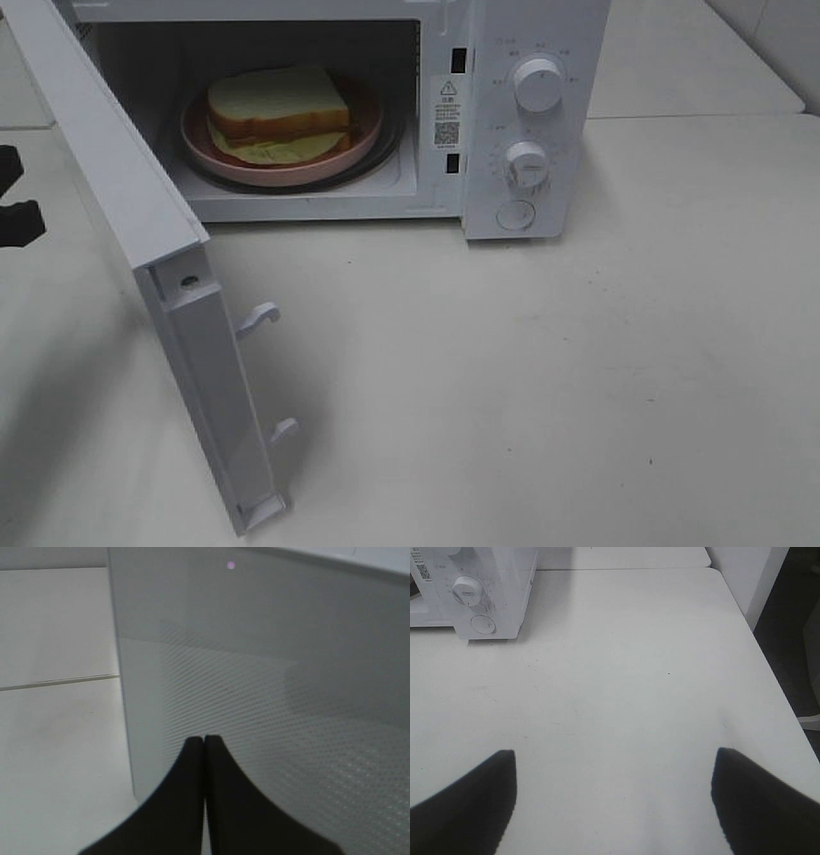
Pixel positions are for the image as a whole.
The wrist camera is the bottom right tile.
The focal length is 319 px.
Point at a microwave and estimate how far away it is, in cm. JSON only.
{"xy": [500, 586], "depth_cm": 44.7}
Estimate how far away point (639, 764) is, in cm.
39.1
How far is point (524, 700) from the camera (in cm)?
45.9
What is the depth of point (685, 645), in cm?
54.0
